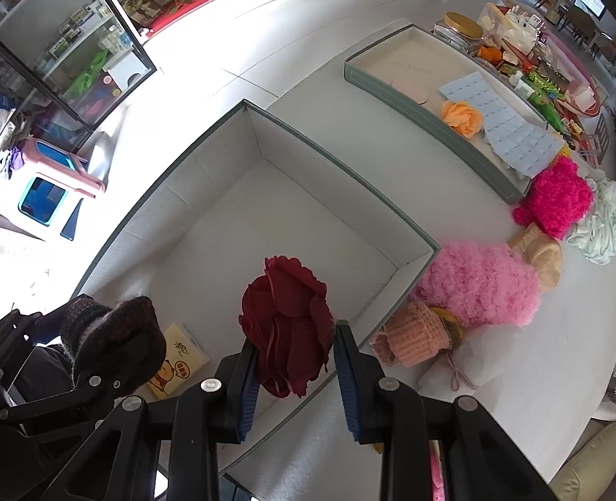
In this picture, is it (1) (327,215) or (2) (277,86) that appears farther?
(2) (277,86)

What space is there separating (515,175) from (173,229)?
421 mm

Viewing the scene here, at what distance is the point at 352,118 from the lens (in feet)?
1.006

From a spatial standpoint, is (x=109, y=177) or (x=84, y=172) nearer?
(x=84, y=172)

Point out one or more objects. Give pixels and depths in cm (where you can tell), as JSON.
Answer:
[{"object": "small yellow tissue pack", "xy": [178, 360], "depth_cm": 22.8}, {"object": "hot pink puff", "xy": [558, 196]}, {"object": "peach knit", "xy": [414, 336], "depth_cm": 19.5}, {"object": "table", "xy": [545, 353]}, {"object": "red flower", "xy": [288, 323], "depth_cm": 10.2}, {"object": "big open box", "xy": [261, 213], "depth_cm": 28.2}]

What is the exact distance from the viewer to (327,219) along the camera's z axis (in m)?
0.277

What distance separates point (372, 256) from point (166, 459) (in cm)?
27.8

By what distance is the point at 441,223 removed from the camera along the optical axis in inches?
10.84

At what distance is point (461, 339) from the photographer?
0.656 ft

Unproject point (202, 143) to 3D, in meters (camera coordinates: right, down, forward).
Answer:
(-0.088, -0.092, 0.203)

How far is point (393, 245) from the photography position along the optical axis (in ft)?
0.747

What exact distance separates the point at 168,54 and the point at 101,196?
80.7 centimetres

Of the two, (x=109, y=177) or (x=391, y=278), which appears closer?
(x=391, y=278)

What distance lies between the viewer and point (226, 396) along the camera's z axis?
0.070m

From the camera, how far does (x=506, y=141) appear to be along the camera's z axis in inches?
11.15

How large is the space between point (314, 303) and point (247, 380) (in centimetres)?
4.1

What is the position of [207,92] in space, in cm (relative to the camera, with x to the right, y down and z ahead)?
(-44.0, -71.7, 100.0)

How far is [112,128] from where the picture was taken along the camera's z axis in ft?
3.280
